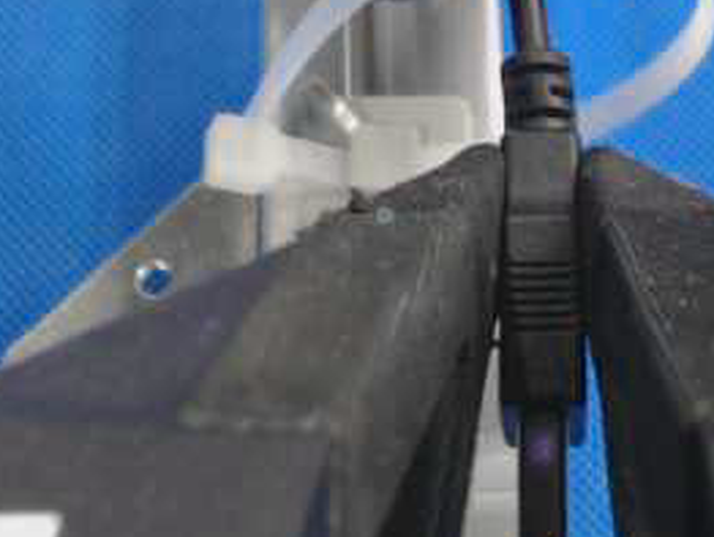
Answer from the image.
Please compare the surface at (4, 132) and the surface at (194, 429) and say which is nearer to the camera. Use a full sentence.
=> Between the surface at (4, 132) and the surface at (194, 429), the one that comes first in depth is the surface at (194, 429).
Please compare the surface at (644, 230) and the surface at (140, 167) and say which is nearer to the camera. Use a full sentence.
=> Between the surface at (644, 230) and the surface at (140, 167), the one that comes first in depth is the surface at (644, 230).
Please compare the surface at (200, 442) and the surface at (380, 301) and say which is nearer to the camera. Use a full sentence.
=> Between the surface at (200, 442) and the surface at (380, 301), the one that comes first in depth is the surface at (200, 442).
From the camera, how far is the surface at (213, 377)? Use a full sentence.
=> The distance from the camera to the surface at (213, 377) comes out to 8.4 cm.
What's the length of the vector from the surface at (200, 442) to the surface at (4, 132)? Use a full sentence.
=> The Euclidean distance from the surface at (200, 442) to the surface at (4, 132) measures 17.3 cm.
